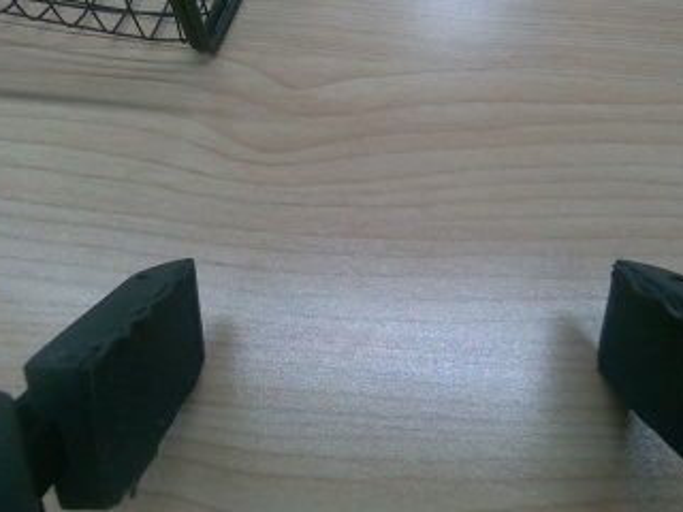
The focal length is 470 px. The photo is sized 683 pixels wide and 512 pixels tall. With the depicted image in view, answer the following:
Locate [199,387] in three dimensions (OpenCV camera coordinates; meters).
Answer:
(-0.031, 0.029, 0.102)

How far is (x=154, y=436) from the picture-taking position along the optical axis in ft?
0.23

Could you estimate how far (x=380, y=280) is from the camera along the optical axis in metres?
0.11

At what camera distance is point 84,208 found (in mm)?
123

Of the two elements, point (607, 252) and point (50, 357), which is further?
point (607, 252)

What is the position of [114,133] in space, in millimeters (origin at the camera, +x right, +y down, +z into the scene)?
(-65, -35, 135)

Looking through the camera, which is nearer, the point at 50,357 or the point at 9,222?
the point at 50,357

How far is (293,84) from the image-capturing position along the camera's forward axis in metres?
0.14

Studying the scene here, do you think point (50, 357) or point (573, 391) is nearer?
point (50, 357)

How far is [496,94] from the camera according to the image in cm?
13.7

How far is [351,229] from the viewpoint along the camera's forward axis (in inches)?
4.65

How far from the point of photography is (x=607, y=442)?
94mm

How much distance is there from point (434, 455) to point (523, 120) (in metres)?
0.10

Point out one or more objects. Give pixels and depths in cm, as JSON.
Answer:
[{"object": "basket", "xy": [197, 26], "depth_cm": 14.1}]

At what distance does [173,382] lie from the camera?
0.08 meters

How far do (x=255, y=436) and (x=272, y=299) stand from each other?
3.0 centimetres

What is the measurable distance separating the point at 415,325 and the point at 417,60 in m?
0.09

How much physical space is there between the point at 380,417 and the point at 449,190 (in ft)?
0.20
